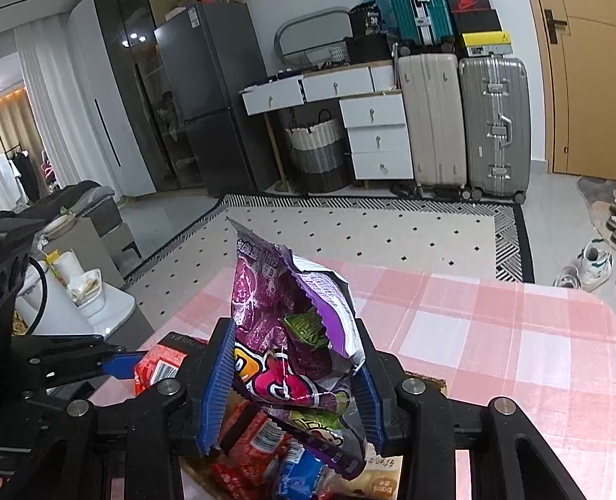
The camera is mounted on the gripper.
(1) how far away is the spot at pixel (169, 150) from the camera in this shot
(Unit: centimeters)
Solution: 302.9 centimeters
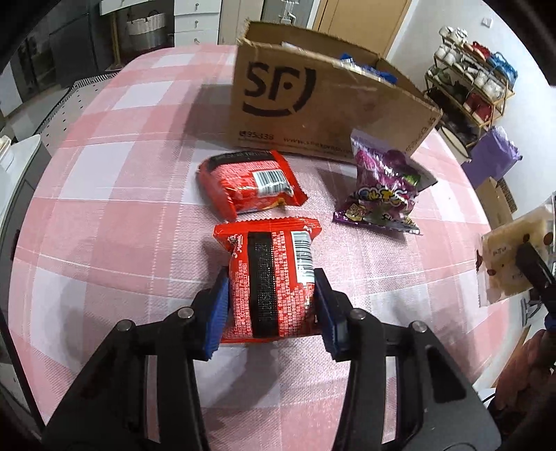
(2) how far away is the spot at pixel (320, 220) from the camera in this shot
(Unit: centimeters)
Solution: 21.4 centimeters
